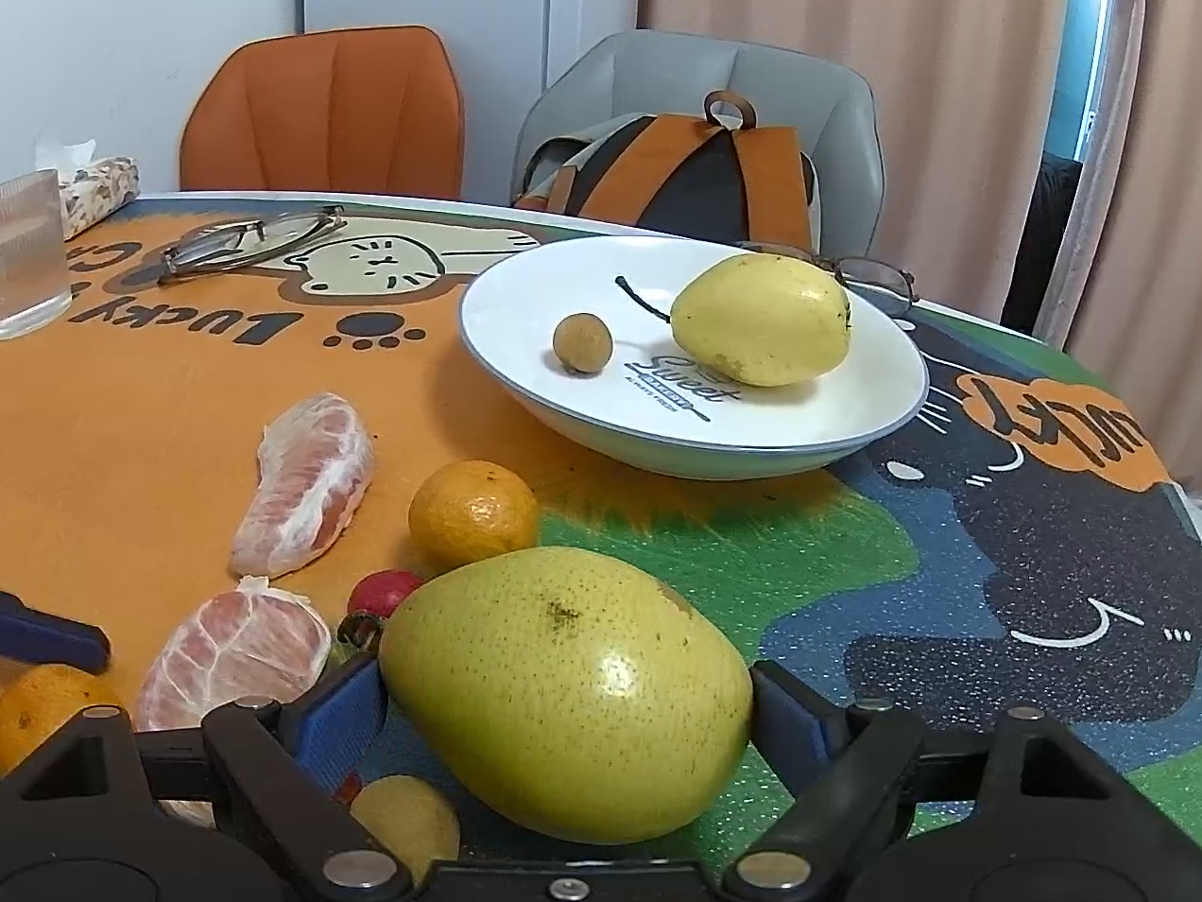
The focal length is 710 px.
Prompt: Which do you think is wider in real life, the large speckled yellow-green pear @ (572,689) or the small brown fruit @ (582,339)?
Response: the large speckled yellow-green pear

Prompt: Moving the peeled pink citrus segment @ (314,450) toward the small brown fruit @ (582,339): is that a move to the left or to the right in this view?
Response: right

Prompt: In the image, is the large speckled yellow-green pear @ (572,689) down or up with respect to the peeled pink citrus segment @ (314,450)?
Response: down

Prompt: Which way, left or right, should the peeled pink citrus segment @ (314,450) be dragged across the image to reach the large speckled yellow-green pear @ (572,689)?
Response: right

Prompt: To bring the white plate @ (697,403) to the peeled pink citrus segment @ (314,450), is the motion to the right or to the left in the image?
Response: left

